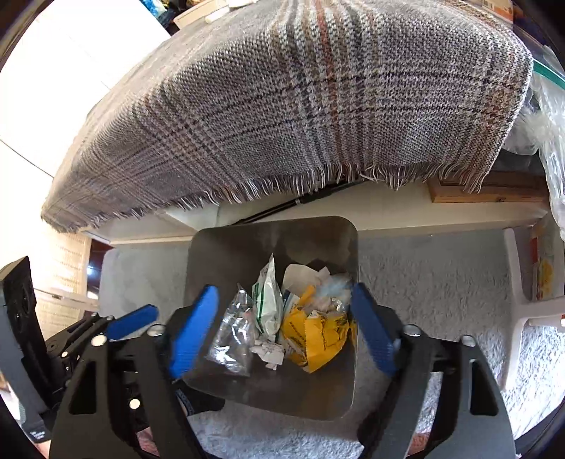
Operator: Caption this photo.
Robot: A robot gripper reaches toward a dark bin of wrappers beside a plaid-covered surface.
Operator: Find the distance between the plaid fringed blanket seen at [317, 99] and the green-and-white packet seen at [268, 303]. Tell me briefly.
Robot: The distance is about 25.1 cm.
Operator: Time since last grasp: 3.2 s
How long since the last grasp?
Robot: 3.2 s
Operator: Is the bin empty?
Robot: No, it has litter in it.
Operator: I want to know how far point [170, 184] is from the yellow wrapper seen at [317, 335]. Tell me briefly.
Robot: roughly 24.6 cm
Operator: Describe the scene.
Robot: A dark open bin holding crumpled wrappers and other litter stands on a grey carpet, with a black and blue gripper in front of it. Behind it, a plaid cloth with a fringed edge is draped over a raised surface. Some clear plastic and a pale plastic frame are visible on the right.
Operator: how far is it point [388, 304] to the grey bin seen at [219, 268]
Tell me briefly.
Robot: roughly 29.6 cm
